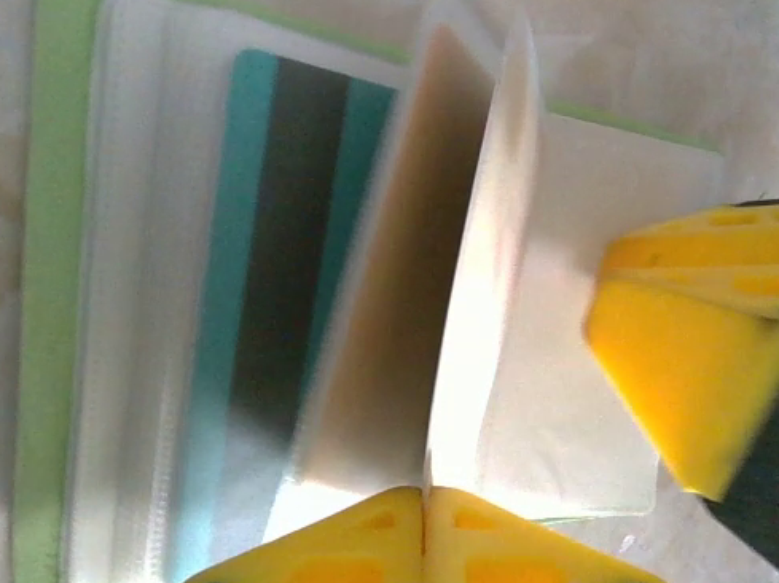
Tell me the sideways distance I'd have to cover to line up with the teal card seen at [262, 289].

27 mm to the left

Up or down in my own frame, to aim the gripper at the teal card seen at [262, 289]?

Up

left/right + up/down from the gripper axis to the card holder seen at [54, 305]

52 mm to the left; 32 mm up

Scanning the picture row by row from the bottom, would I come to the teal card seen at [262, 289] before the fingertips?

No

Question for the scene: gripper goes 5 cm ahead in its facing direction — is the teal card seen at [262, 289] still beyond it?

No

